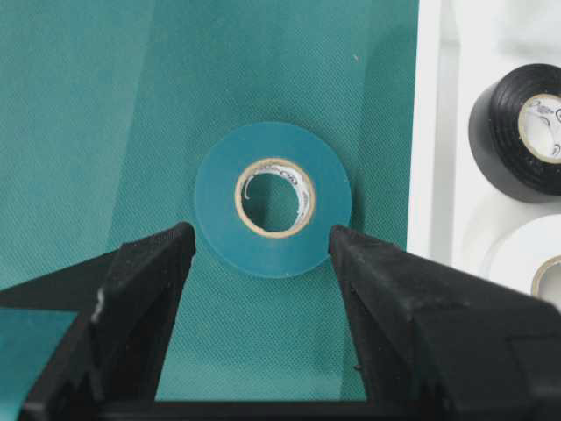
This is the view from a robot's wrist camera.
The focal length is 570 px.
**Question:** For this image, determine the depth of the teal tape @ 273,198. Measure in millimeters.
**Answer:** 274

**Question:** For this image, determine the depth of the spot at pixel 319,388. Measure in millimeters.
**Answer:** 265

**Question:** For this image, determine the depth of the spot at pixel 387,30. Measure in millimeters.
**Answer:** 302

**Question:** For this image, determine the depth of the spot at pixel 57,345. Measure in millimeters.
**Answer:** 78

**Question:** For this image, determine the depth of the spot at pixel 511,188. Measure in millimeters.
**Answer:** 289

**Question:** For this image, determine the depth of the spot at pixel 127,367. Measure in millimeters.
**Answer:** 118

